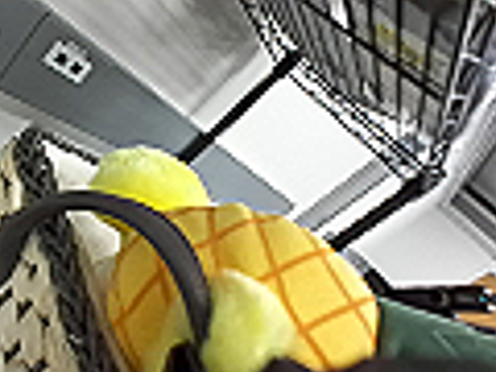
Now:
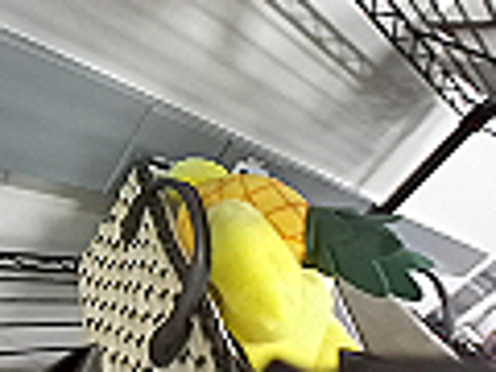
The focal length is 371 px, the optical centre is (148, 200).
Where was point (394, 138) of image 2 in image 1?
[224, 72]
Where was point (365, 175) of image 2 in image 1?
[197, 105]
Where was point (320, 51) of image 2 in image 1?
out of view
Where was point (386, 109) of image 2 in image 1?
[216, 38]
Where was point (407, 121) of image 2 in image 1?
[236, 58]
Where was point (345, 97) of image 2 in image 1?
[178, 10]
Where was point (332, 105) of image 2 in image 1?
[165, 16]
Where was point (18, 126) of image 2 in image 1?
out of view
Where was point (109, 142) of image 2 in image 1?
out of view
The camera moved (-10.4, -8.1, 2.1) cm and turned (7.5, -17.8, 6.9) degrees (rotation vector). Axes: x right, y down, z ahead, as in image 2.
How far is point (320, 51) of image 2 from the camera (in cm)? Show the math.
In image 1: out of view, so can't triangulate
Depth by eye ≈ 50.5 cm
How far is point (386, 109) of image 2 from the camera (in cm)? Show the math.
In image 1: (216, 38)
Lens distortion: small
Corrected for the turn = (216, 38) rotated by (-7.5, 17.8, -6.9) degrees = (320, 66)
Shift in x = 320 - 386 = -66 px
Pixels from centre = 320 - 148 = 172 px
Depth = (focal length × move right - pixels from centre × move ahead) / shift = (371 × (-10.4) - 172 × 2.1) / (-66) = (-3858.4 - 361.2) / (-66) = -4219.6 / (-66) = 63.9 cm
